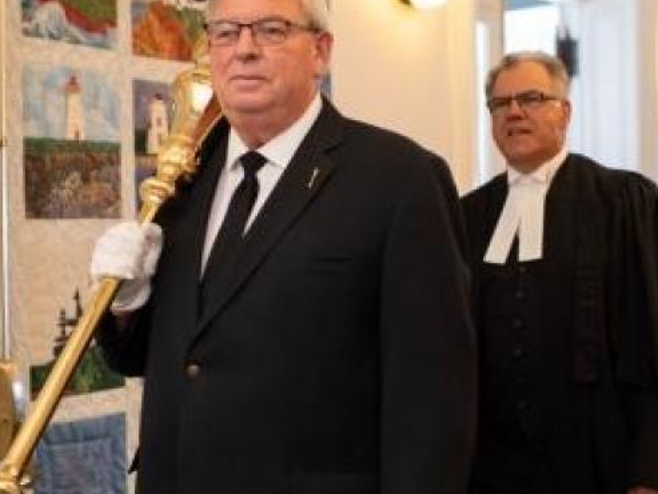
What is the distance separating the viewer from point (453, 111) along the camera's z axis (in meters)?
4.08

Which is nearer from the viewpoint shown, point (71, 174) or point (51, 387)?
point (51, 387)

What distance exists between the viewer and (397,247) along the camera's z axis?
5.30 feet

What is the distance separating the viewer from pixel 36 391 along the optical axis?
2503mm

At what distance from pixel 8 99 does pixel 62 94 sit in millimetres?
140

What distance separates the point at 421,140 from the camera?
155 inches

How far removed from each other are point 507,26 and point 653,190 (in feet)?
9.44

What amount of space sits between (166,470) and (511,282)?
1136 millimetres

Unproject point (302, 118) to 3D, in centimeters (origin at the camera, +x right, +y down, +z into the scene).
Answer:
(-4, -17, 172)

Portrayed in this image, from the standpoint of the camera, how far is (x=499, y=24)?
4.93m

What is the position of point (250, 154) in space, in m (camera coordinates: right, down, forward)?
(-0.10, -0.12, 1.72)

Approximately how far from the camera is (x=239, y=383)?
1.61m

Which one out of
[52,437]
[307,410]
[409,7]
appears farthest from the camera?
[409,7]

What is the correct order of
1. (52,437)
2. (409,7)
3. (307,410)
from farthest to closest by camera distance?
(409,7)
(52,437)
(307,410)

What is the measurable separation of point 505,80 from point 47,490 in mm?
1260

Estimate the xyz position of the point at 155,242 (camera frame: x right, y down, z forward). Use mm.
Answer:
(-232, -6, 1727)

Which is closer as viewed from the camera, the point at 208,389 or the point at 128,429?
the point at 208,389

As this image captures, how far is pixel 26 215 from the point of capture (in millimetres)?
2467

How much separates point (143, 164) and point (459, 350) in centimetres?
130

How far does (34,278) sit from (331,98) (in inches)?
47.8

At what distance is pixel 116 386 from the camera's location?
2.72 m

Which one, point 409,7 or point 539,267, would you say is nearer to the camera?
point 539,267

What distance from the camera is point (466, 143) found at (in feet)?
13.5
